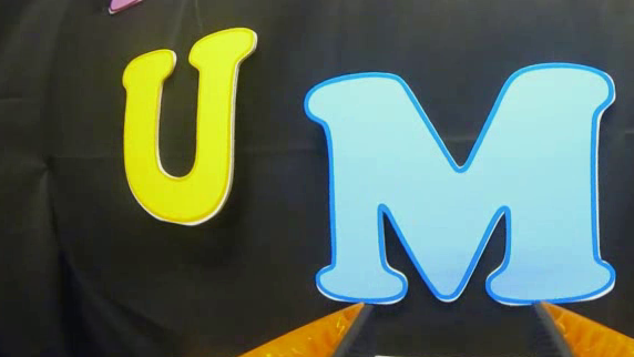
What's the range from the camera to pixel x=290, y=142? I'd estimate 41.5 cm.
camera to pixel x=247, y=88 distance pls It's about 43.7 cm away.
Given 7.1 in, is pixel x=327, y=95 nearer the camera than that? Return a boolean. false
